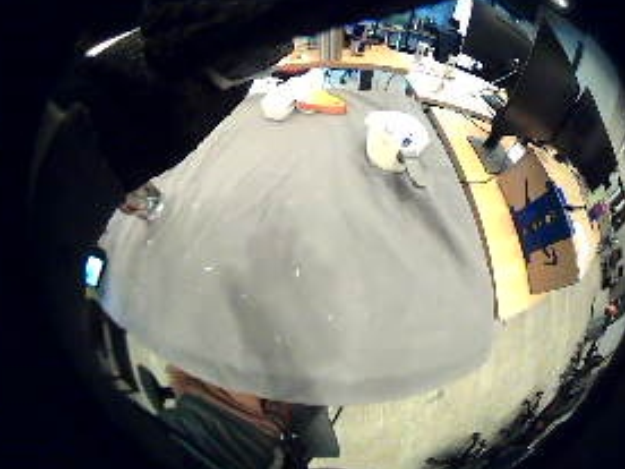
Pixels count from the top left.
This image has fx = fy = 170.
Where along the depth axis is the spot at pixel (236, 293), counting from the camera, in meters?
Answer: 0.230 meters
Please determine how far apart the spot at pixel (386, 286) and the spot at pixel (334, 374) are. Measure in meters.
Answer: 0.134 meters
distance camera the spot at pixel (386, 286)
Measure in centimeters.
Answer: 22.0 centimeters
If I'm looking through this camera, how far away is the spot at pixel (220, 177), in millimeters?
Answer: 316 millimeters
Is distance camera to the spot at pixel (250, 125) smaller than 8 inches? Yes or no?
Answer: no
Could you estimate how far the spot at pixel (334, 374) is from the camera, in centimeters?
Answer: 18.4 centimeters
